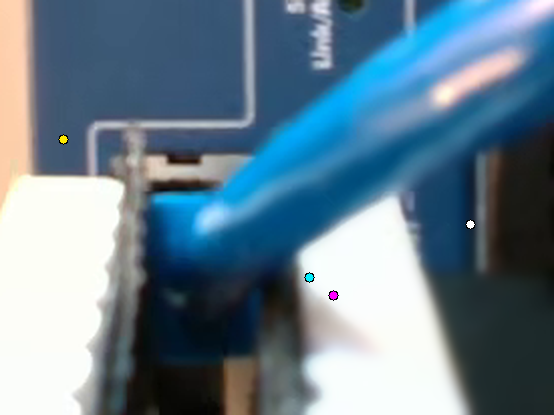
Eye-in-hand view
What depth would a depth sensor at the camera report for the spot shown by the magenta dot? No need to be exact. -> ~89 millimeters
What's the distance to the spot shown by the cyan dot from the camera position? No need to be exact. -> ~91 millimeters
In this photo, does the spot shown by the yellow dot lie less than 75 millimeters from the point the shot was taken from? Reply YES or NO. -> NO
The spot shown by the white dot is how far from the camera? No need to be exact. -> ~117 millimeters
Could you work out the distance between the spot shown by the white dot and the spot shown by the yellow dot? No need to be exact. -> ~40 millimeters
